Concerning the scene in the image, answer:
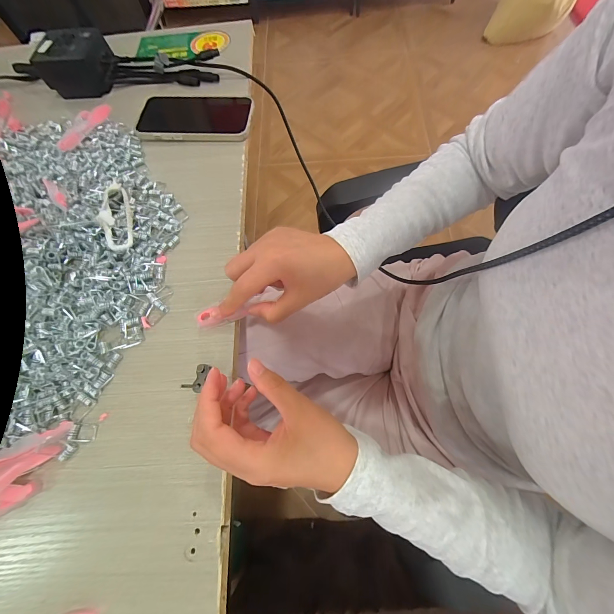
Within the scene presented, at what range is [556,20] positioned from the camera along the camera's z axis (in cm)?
138.2

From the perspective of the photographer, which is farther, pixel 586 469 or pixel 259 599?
pixel 259 599

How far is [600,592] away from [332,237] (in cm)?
28.7

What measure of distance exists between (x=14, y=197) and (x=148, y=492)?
35.1cm

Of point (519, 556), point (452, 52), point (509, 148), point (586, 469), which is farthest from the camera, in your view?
point (452, 52)

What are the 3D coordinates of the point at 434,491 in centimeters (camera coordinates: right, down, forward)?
(9.2, 13.3, 21.0)

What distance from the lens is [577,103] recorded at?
175 mm

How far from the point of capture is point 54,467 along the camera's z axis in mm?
237

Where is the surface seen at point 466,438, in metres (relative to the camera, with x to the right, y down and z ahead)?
(0.175, 0.144, 0.318)

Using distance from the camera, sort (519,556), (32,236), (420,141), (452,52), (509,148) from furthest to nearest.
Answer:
1. (452,52)
2. (420,141)
3. (32,236)
4. (509,148)
5. (519,556)

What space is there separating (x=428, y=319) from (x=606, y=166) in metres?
0.23

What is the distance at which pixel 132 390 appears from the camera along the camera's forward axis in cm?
25.8

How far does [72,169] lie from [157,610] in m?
0.43

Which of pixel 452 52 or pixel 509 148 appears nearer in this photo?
pixel 509 148

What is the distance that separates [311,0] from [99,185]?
6.704 feet

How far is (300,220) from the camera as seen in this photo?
1.22m

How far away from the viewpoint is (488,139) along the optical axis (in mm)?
257

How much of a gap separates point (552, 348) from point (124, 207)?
15.46 inches

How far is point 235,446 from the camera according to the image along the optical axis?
0.17 meters

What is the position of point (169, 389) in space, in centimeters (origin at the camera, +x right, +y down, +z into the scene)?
(-12.2, 7.3, 25.7)

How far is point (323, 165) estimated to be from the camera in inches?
51.65

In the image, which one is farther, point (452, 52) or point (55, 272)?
point (452, 52)

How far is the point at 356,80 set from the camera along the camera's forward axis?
147.0 cm
